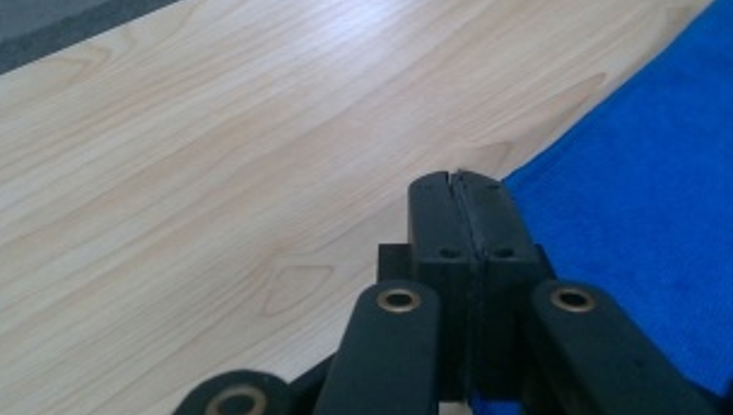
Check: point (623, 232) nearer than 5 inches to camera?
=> No.
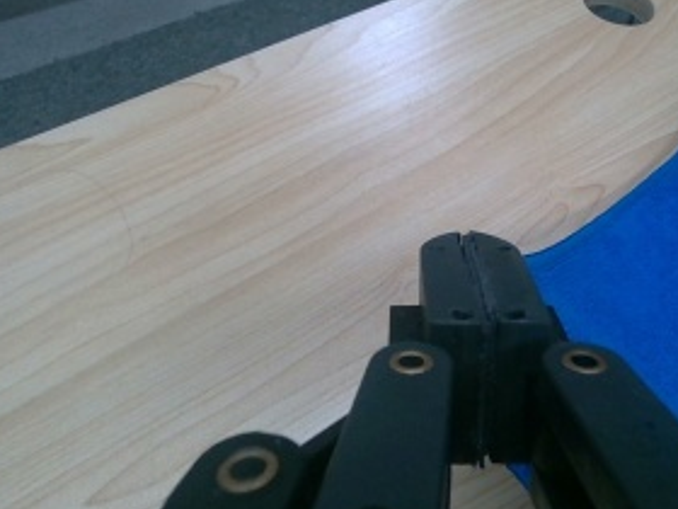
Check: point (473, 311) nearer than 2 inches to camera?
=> No.
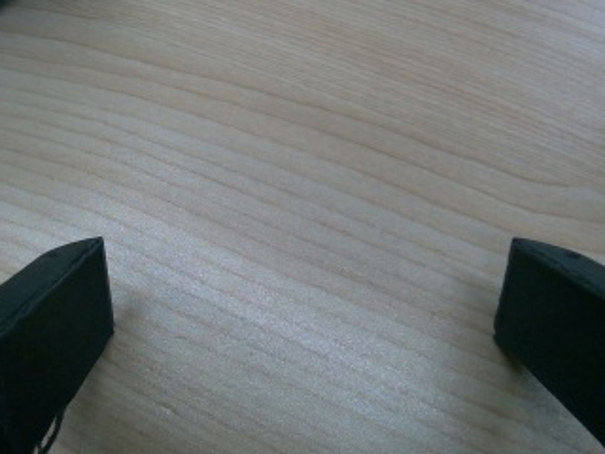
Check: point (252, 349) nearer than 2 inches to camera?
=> No.
